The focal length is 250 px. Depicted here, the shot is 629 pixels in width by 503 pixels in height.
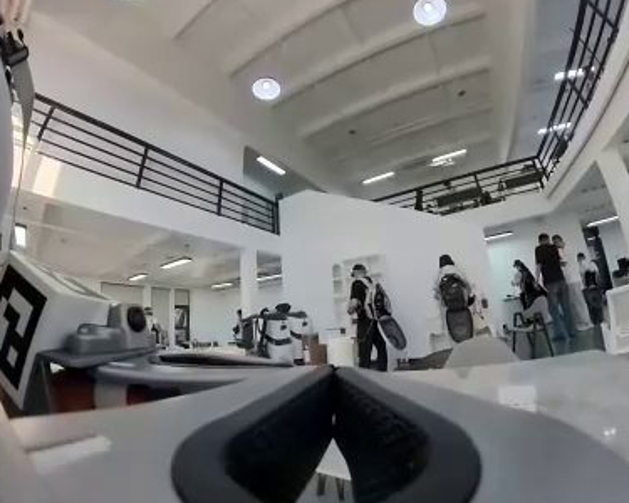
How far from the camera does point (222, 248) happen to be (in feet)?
15.577

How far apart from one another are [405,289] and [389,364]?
3.848ft

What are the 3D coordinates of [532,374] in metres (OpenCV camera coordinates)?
(0.629, 0.372, 0.547)

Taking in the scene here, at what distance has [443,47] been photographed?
13.839ft

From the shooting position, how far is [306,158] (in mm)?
7265

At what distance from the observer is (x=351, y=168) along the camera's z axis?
336.00 inches

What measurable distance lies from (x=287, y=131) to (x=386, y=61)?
10.431 ft

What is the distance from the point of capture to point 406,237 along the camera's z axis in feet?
12.881

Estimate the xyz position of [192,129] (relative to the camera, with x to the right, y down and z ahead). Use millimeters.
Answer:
(-2287, -2209, 4189)

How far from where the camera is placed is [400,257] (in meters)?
3.915

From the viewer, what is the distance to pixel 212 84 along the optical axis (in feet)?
15.009

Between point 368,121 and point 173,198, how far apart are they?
17.603ft

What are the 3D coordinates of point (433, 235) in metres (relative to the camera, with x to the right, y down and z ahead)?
(1.873, -0.246, 3.714)

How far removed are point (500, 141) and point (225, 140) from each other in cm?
734.8

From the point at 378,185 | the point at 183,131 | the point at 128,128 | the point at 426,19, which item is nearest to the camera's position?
the point at 426,19

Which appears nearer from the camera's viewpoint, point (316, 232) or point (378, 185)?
point (316, 232)

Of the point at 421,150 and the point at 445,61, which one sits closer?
the point at 445,61

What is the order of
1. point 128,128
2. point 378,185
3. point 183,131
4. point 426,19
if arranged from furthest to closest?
point 378,185
point 183,131
point 128,128
point 426,19

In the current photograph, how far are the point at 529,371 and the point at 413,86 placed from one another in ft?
21.573

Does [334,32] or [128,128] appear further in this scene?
[334,32]

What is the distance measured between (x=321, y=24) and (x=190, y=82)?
9.175 feet

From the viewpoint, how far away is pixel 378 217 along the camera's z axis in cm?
425.7

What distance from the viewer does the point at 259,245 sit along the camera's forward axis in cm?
493.4
